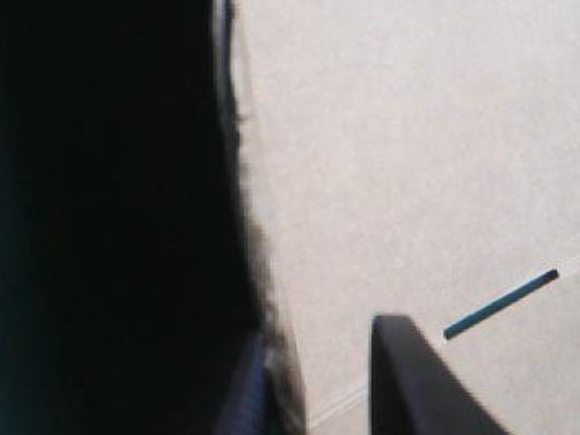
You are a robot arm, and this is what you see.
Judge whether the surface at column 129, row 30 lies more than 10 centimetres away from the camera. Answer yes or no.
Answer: Yes.
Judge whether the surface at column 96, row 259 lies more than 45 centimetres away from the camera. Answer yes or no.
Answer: No.
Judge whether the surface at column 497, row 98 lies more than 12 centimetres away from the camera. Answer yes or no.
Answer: Yes.
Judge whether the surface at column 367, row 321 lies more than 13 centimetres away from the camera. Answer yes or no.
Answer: Yes.
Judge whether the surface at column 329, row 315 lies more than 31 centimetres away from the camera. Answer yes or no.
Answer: No.
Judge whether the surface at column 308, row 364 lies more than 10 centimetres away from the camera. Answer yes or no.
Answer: Yes.
